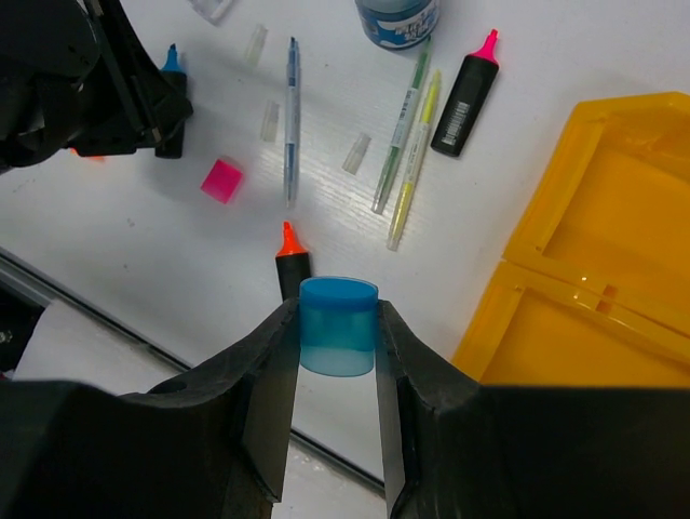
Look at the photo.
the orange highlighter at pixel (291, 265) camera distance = 13.2 inches.
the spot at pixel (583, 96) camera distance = 12.2 inches.
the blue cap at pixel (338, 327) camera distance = 5.3 inches.
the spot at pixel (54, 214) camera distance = 15.9 inches.
